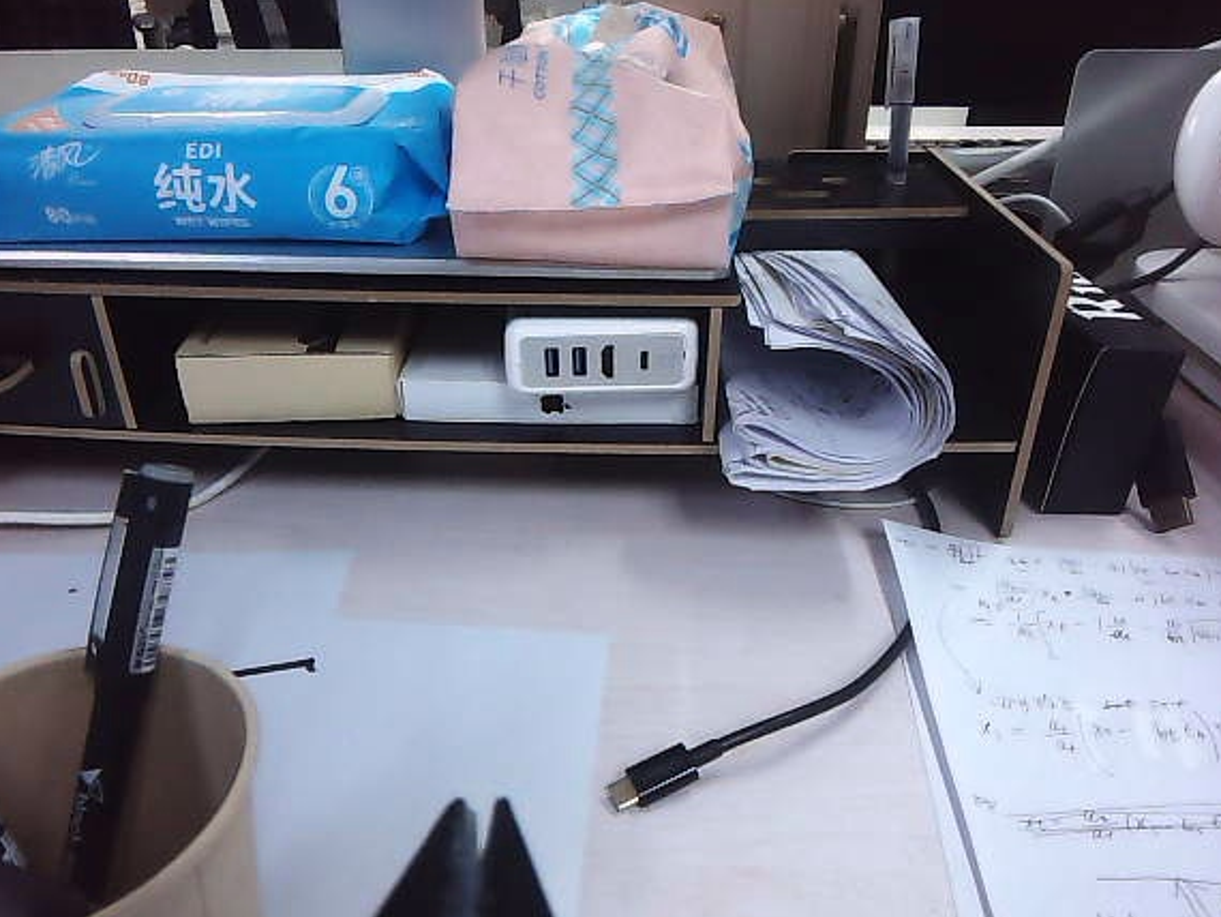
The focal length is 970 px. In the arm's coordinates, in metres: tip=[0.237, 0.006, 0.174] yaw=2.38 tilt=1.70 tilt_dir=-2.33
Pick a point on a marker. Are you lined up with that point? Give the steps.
Marker: at (133, 577)
Spot straight below the gripper: below the picture
Gap right in the picture ≈ -0.087 m
Gap up in the picture ≈ 0.098 m
Picture right, in the arm's axes = (cos(yaw), sin(yaw)) = (cos(2.38), sin(2.38)) = (-0.724, 0.690)
Picture up, in the arm's axes = (-sin(yaw), cos(yaw)) = (-0.690, -0.724)
Move = gap right * picture right + gap up * picture up = -0.087 * (-0.724, 0.690) + 0.098 * (-0.690, -0.724) = (-0.005, -0.131) m
New position = tip + move = (0.237, 0.006) + (-0.005, -0.131) = (0.232, -0.125) m
Distance to move = sqrt((-0.005)^2 + (-0.131)^2) = 0.131 m
Lined up (within 0.02 m)? 0.131 >= 0.02, so no
